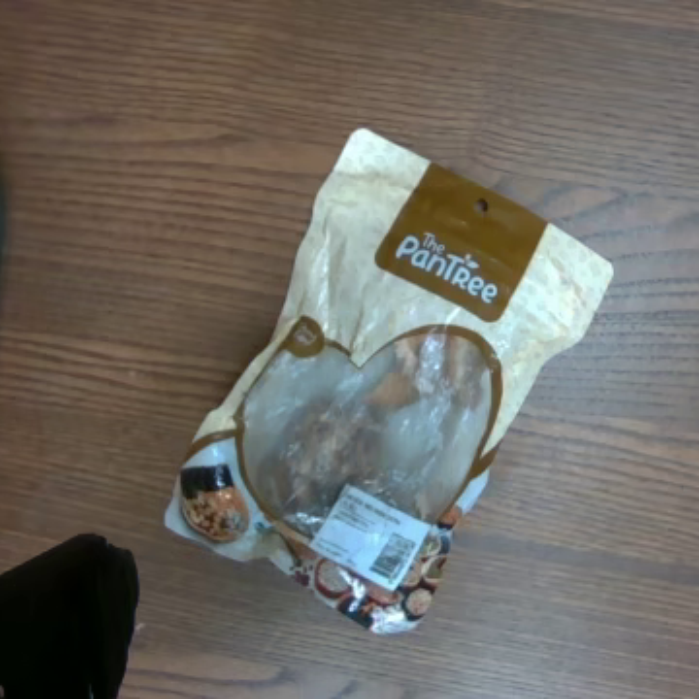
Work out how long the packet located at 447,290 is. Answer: 21.8 cm
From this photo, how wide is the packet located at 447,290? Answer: 13.1 cm
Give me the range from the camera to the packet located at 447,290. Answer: 30.7 cm
